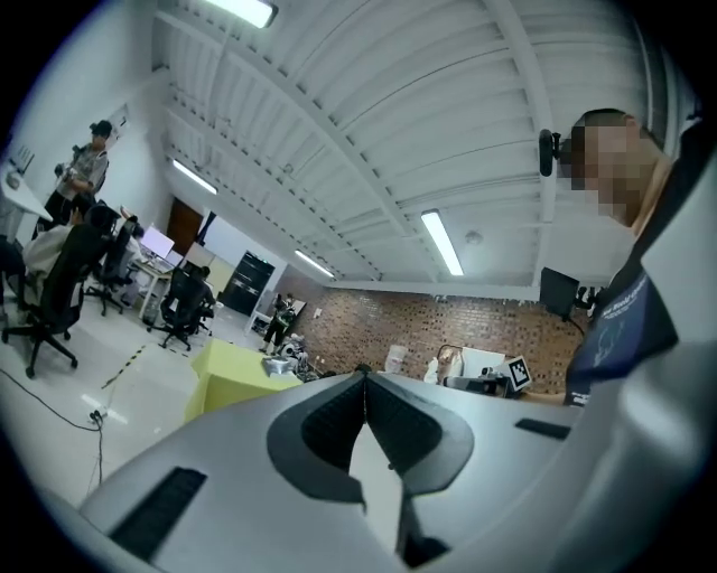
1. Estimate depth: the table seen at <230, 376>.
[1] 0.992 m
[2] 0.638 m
[2]
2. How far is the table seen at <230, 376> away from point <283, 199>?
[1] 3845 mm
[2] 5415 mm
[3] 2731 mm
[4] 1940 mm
[3]
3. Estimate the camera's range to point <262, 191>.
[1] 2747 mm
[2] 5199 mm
[1]
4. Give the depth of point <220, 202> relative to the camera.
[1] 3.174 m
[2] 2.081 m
[1]
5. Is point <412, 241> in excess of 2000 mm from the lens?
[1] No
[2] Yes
[2]
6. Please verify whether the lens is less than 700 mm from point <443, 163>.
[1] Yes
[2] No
[2]
